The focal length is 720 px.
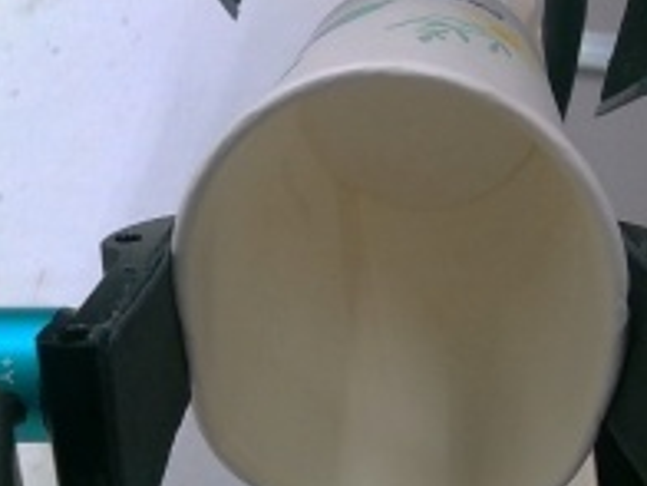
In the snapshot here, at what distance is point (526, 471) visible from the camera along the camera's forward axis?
0.09 meters

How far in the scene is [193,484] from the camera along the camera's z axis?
201 mm

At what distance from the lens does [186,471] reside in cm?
20.4

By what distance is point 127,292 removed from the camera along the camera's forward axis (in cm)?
8.1

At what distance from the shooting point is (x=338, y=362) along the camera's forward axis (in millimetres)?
112

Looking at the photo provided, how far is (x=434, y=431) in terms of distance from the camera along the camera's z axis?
0.340 feet

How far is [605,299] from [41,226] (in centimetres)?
21.6

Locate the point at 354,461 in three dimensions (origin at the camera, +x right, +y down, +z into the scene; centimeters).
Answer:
(0.4, 3.1, 10.1)

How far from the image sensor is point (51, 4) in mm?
326

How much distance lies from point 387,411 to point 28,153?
215 mm

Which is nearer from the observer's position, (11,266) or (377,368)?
(377,368)

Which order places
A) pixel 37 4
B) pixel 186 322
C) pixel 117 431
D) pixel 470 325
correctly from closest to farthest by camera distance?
1. pixel 117 431
2. pixel 186 322
3. pixel 470 325
4. pixel 37 4

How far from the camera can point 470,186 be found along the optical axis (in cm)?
13.6

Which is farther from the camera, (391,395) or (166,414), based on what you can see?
(391,395)

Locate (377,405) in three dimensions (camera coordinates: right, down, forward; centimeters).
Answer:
(0.8, 2.4, 10.8)

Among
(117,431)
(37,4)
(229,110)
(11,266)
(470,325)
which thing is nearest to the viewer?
(117,431)

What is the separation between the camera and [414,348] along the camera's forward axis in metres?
0.12

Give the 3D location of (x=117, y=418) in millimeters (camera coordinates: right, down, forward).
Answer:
(-21, 18, 74)

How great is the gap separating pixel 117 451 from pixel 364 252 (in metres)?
0.07

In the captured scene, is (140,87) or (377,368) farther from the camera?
(140,87)

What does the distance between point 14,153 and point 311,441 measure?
21.7cm

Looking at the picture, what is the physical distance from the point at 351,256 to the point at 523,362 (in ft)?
0.14
